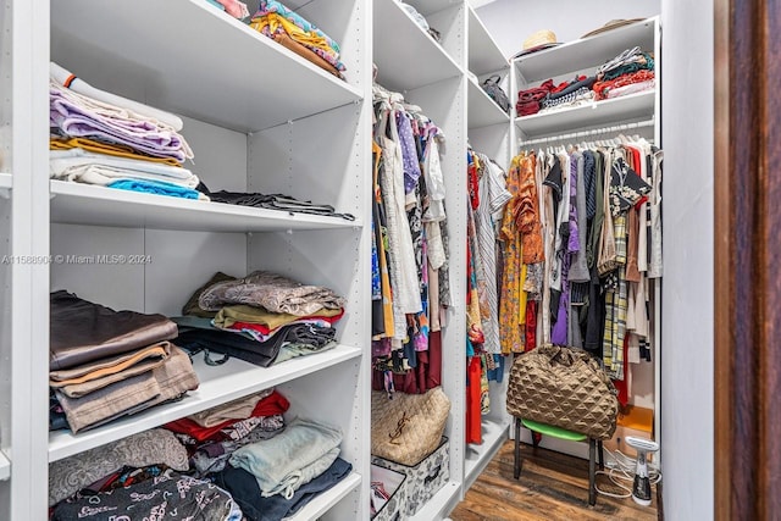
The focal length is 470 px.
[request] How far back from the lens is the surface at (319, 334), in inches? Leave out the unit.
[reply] 53.8
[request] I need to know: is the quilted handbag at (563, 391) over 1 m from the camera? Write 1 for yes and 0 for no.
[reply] 1
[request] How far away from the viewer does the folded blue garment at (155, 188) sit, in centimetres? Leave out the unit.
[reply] 97.7
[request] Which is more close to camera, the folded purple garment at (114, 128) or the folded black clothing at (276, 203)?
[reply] folded purple garment
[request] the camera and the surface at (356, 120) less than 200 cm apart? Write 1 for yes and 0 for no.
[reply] 1
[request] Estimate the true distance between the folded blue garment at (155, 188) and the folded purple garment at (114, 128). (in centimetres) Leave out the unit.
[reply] 13.6
